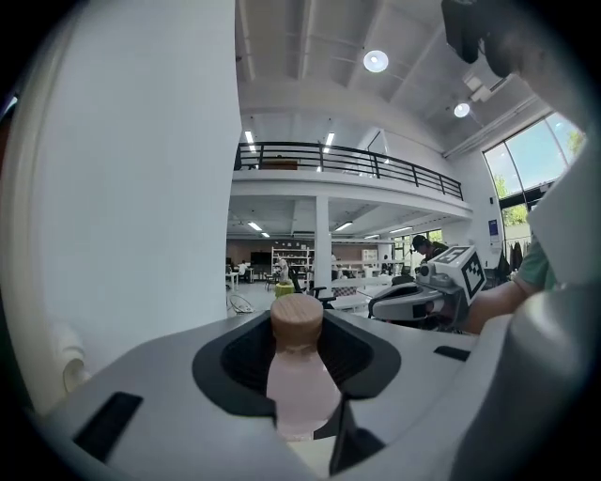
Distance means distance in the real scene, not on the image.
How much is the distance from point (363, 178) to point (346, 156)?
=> about 0.84 m
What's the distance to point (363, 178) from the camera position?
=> about 2.53 m
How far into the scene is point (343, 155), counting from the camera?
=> about 2.93 m
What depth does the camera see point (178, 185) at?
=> about 0.28 m
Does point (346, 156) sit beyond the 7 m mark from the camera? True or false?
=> false
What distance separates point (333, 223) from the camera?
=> about 4.73 m
